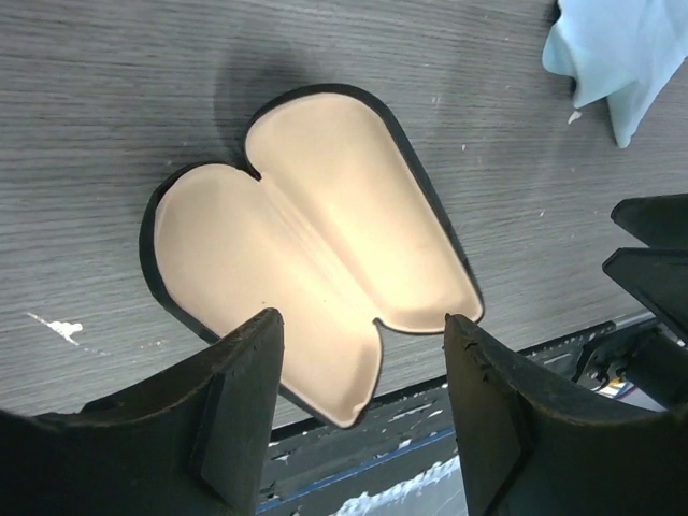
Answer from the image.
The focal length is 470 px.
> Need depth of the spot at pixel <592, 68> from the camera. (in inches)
Roughly 8.9 in.
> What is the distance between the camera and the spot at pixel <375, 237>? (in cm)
Roughly 19.9 cm.
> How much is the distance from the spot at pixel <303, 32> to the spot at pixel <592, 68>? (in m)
Roughly 0.150 m.
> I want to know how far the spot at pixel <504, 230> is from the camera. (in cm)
Roughly 28.8 cm.
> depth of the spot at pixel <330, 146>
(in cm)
Roughly 17.8 cm.
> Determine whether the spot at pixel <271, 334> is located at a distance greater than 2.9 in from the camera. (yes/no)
Yes.
